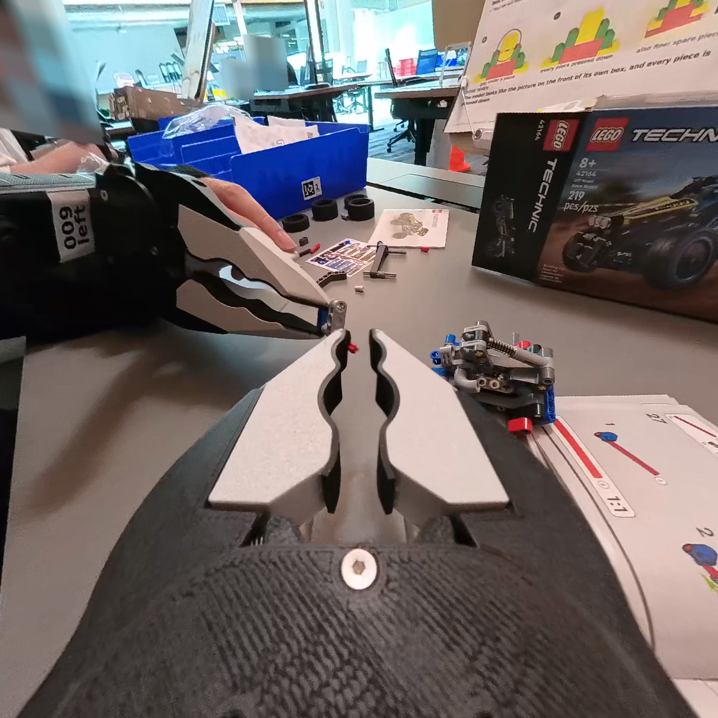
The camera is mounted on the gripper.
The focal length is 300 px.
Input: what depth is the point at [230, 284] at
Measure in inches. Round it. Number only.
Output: 9
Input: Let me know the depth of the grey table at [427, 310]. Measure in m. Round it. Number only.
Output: 0.30
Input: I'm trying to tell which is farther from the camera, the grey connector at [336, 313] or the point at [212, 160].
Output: point at [212, 160]
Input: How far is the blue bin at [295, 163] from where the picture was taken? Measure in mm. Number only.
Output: 495
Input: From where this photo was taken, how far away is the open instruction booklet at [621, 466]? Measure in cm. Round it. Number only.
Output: 16
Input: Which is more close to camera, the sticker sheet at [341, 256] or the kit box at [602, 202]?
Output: kit box
